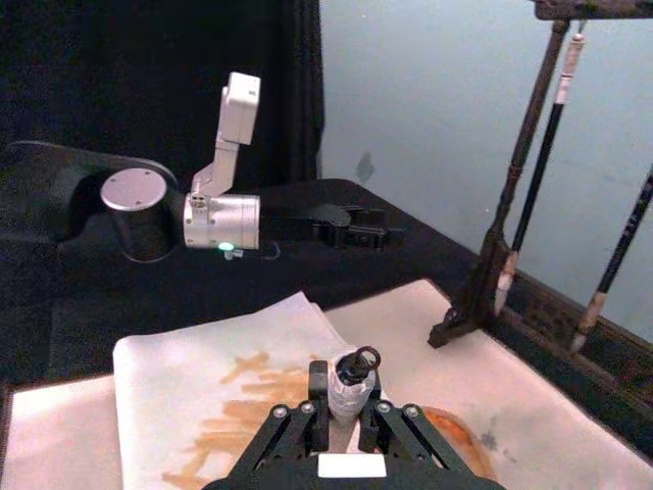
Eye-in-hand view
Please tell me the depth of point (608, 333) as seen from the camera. 33.5 centimeters
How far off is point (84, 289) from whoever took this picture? 54.1 centimeters
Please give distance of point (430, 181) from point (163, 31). 59.3 centimeters
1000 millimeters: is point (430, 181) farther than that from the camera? no
